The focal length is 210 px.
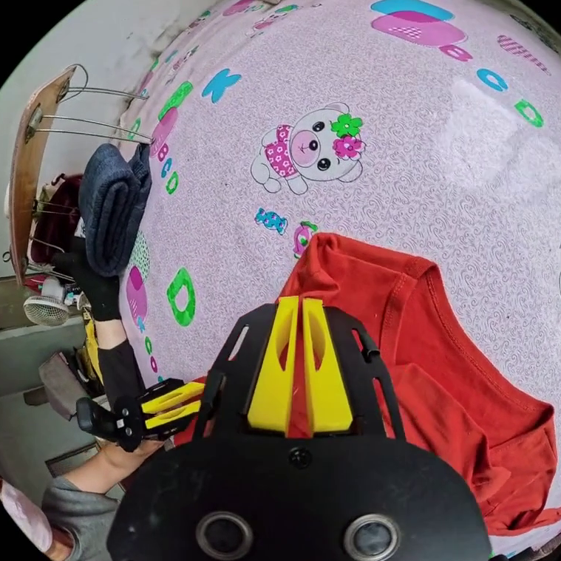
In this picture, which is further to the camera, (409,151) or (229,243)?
(229,243)

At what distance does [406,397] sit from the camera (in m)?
0.203

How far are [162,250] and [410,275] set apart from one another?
526 mm

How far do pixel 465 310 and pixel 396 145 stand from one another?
0.224 meters

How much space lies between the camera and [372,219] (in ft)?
0.778

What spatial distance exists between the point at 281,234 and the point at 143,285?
48.6cm

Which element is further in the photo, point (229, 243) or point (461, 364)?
point (229, 243)

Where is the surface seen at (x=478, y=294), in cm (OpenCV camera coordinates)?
(22.9, 1.2, 17.2)

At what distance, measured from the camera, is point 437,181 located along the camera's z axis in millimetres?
192

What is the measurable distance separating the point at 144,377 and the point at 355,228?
0.795 meters

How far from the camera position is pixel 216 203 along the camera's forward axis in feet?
1.215

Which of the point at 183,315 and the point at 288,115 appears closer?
the point at 288,115

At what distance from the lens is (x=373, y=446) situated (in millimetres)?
41

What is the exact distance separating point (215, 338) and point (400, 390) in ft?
1.081

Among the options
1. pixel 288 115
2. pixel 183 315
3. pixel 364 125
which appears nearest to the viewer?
pixel 364 125

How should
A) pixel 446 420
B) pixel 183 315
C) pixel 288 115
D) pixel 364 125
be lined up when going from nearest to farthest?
pixel 446 420 < pixel 364 125 < pixel 288 115 < pixel 183 315

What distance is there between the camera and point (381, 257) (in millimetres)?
230

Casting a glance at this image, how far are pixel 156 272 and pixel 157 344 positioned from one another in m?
0.204

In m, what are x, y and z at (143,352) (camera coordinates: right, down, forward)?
(-0.467, 0.231, 0.588)

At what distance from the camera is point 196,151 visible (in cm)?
40.9

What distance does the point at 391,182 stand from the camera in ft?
0.726

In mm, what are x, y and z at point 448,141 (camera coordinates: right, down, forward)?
(209, -185, 177)

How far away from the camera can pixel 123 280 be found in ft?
2.103
